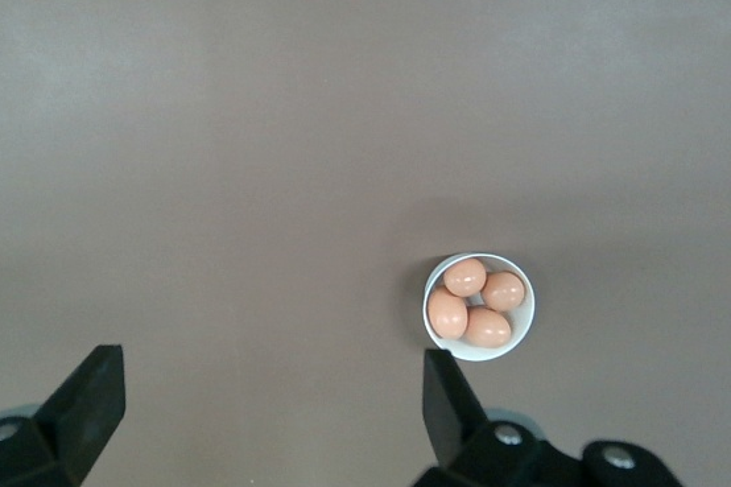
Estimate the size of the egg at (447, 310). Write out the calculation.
Physical size ~ 4.9 cm
Edges: (447, 291), (447, 338)
Size in pixels = 338 - 291 = 47 px
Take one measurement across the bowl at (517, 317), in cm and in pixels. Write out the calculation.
Physical size ~ 11.5 cm
Edges: (478, 252), (478, 360)
Size in pixels = 360 - 252 = 108 px
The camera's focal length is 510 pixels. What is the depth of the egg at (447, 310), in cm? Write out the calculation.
Depth = focal length * physical size / size in pixels = 510 * 4.9 / 47 = 53.2 cm
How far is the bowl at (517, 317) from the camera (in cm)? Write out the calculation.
Depth = focal length * physical size / size in pixels = 510 * 11.5 / 108 = 54.3 cm
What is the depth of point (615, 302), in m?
0.59
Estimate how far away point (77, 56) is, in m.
0.55
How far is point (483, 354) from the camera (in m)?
0.54
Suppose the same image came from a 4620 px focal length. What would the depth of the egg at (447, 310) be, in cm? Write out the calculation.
Depth = focal length * physical size / size in pixels = 4620 * 4.9 / 47 = 481.7 cm
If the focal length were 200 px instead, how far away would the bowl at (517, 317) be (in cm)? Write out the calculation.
Depth = focal length * physical size / size in pixels = 200 * 11.5 / 108 = 21.3 cm
